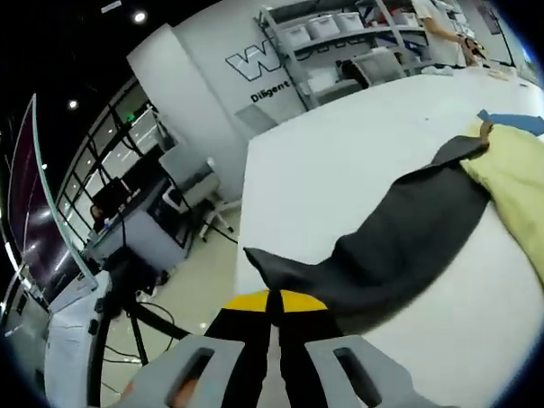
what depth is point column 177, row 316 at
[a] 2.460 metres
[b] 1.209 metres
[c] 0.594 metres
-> [b]
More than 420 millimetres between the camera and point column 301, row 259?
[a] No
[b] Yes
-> [a]
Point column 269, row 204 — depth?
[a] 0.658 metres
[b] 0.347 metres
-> [b]
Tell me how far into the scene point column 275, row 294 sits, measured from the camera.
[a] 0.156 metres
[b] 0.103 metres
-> [b]
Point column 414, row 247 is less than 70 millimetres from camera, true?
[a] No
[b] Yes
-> [a]
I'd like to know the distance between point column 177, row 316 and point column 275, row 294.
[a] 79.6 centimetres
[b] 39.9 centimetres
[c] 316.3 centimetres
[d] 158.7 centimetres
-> [d]
